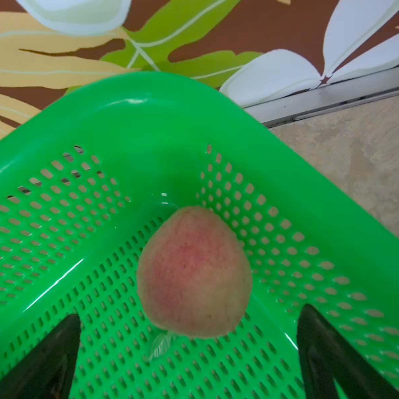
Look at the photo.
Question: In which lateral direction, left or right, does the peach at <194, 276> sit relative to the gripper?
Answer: Right!

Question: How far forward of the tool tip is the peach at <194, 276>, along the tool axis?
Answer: Looks like 2 cm.

